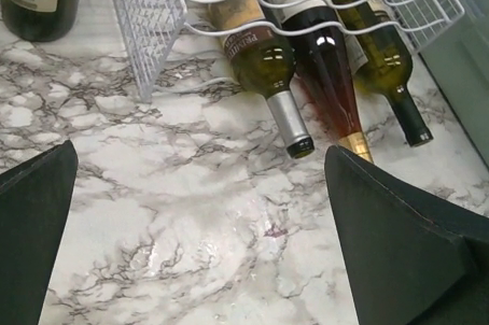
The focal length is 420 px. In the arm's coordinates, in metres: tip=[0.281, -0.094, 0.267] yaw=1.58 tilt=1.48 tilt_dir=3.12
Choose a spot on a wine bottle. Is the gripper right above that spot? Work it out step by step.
Wine bottle: at (321, 56)
Spot straight below the gripper: (98, 287)
Error right in the picture ≈ 0.210 m
Error up in the picture ≈ 0.259 m
Picture right, in the arm's axes = (cos(yaw), sin(yaw)) = (cos(1.58), sin(1.58)) = (-0.009, 1.000)
Picture up, in the arm's axes = (-sin(yaw), cos(yaw)) = (-1.000, -0.009)
Move = error right × picture right + error up × picture up = 0.210 × (-0.009, 1.000) + 0.259 × (-1.000, -0.009) = (-0.261, 0.208) m
Goal = tip + move = (0.281, -0.094) + (-0.261, 0.208) = (0.020, 0.114) m
Length of the move = √((-0.261)² + 0.208²) = 0.334 m
Lined up (within 0.02 m)? 0.334 ≥ 0.02, so no
